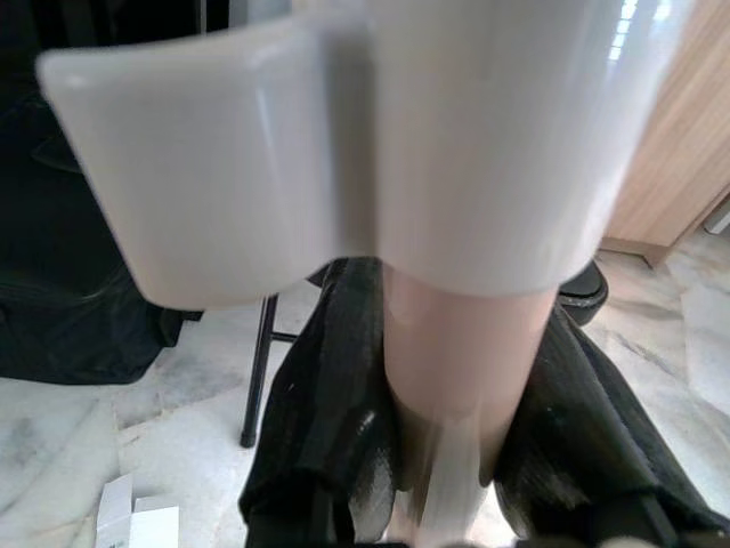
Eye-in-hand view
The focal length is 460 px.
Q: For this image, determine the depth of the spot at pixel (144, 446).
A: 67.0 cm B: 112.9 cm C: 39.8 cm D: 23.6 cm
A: A
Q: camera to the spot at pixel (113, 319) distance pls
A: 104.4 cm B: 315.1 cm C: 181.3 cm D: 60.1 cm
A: D
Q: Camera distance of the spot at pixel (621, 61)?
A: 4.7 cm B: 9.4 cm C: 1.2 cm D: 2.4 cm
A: A
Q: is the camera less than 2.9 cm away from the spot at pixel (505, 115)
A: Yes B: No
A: B
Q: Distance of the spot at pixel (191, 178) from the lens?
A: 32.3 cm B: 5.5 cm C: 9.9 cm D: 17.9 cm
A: B
